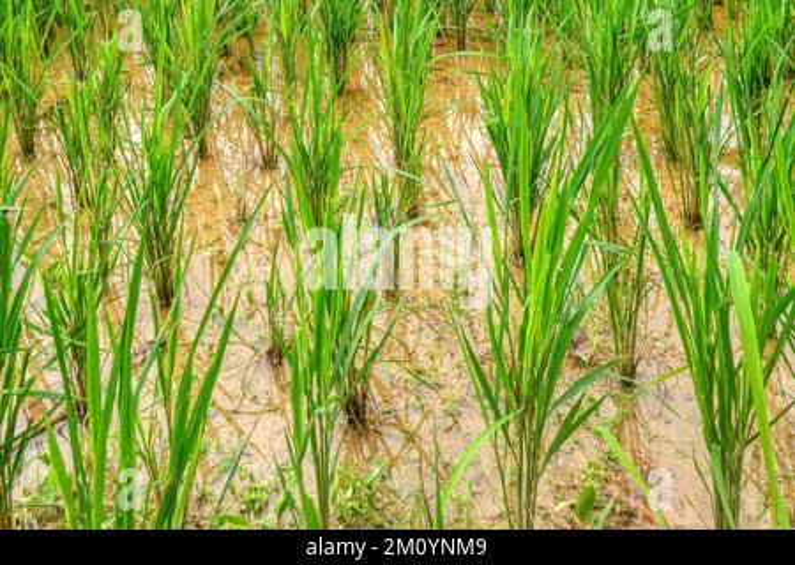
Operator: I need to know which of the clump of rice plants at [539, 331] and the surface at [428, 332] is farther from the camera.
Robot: The surface at [428, 332], I'd say.
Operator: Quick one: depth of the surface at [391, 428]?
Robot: Somewhere near 1.68 m.
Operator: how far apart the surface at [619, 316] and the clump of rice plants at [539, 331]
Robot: Roughly 0.28 m.
